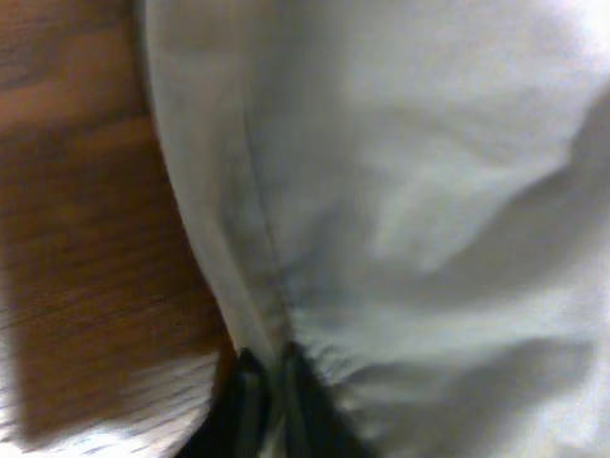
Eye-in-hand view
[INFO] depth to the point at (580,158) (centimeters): 14
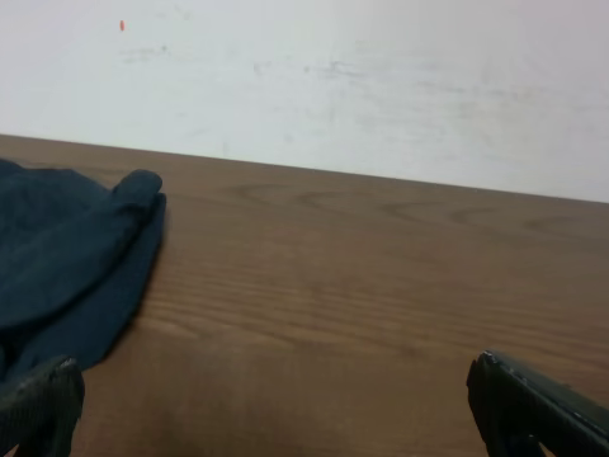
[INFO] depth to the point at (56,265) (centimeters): 27
